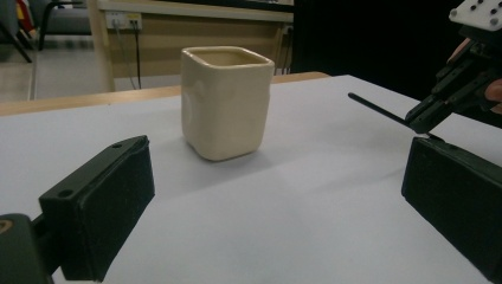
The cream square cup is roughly 9.6 cm across.
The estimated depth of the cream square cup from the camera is 24.7 cm.
